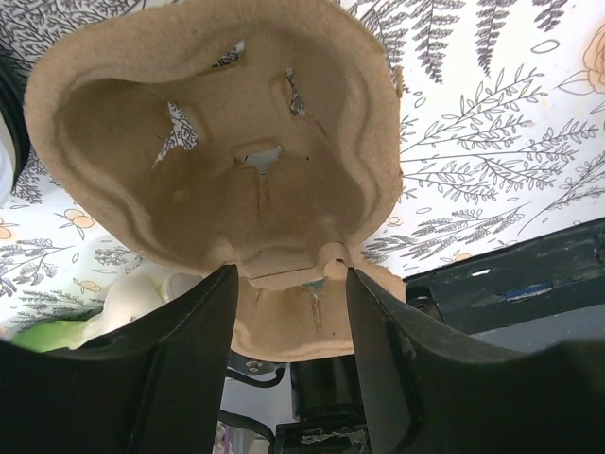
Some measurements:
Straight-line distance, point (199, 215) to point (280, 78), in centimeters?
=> About 6 centimeters
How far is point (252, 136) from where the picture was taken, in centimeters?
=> About 15 centimeters
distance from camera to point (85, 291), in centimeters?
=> About 25 centimeters
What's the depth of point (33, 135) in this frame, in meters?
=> About 0.10 meters
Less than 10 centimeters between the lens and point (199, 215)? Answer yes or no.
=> No
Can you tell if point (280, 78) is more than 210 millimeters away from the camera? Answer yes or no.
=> No
